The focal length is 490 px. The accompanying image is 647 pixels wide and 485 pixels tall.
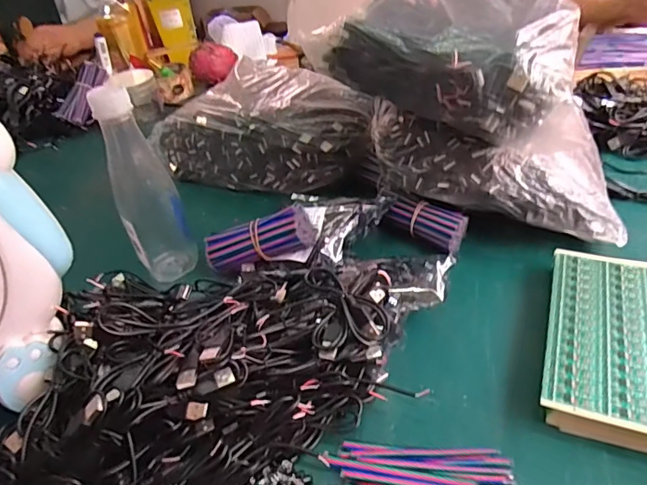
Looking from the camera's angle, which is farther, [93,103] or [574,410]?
[93,103]

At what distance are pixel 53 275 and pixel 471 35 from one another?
371 millimetres

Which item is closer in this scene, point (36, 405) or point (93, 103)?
point (36, 405)

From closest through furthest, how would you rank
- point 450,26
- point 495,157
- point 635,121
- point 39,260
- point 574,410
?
point 574,410 → point 39,260 → point 450,26 → point 495,157 → point 635,121

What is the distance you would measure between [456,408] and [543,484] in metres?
0.071

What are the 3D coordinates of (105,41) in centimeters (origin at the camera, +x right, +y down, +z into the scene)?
(-36.9, -34.0, 83.3)

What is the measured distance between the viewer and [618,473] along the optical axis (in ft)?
1.014

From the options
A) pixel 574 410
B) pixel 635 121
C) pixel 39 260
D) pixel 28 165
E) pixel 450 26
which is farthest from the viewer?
pixel 28 165

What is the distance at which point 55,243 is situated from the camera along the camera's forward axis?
1.197ft

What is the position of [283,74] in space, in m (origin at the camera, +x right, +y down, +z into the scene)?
(-0.055, -0.230, 0.675)

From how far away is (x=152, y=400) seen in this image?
1.061ft

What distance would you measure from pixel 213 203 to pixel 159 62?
0.548 metres

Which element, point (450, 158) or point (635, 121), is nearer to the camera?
point (450, 158)

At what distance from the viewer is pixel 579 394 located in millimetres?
325

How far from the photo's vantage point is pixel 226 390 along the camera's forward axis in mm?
344

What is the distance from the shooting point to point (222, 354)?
340 mm

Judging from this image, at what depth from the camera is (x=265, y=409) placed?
0.341 metres

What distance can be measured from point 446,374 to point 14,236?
32.9 centimetres

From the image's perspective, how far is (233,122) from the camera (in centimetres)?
58.9

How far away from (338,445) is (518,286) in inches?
8.62

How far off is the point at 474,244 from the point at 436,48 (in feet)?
0.644

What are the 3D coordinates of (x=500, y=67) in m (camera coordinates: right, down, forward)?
(0.136, -0.134, 0.377)

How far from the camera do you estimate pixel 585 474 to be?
1.018 ft
